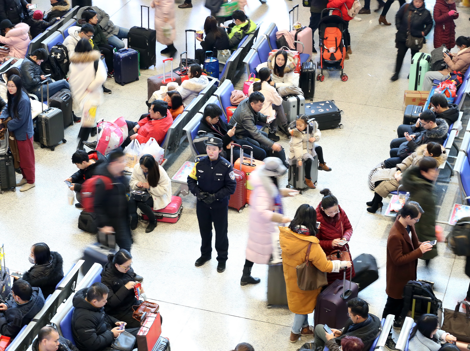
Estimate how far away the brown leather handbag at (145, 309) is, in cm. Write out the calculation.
Edge pixels: (133, 317), (156, 303)
True size ≈ 27.7 cm
Size in the image = √((156 − 133)² + (317 − 303)²) = 27 px
Focal length ≈ 1190 px
Depth = focal length × true size ÷ size in the image = 1190 × 27.7 ÷ 27 = 1220.9 cm
